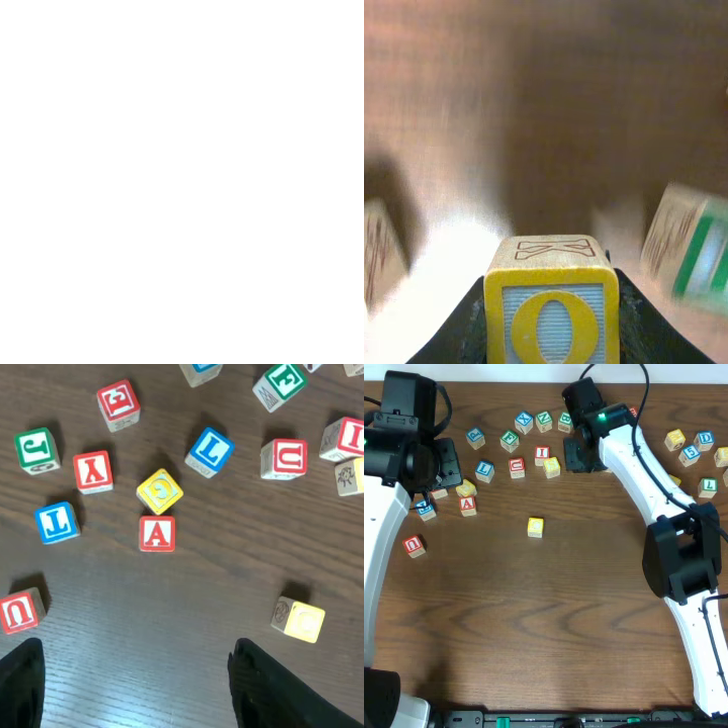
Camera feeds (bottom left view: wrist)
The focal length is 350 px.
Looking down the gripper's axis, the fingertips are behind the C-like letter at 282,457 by 23.3 cm.
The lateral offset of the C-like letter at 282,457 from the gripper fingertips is 13.0 cm right.
